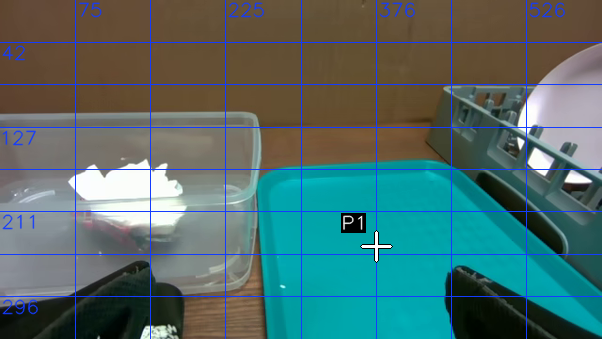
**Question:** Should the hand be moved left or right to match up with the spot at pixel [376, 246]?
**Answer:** Right.

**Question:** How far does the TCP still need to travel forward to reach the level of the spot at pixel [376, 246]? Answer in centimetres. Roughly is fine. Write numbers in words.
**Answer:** Nineteen centimetres.

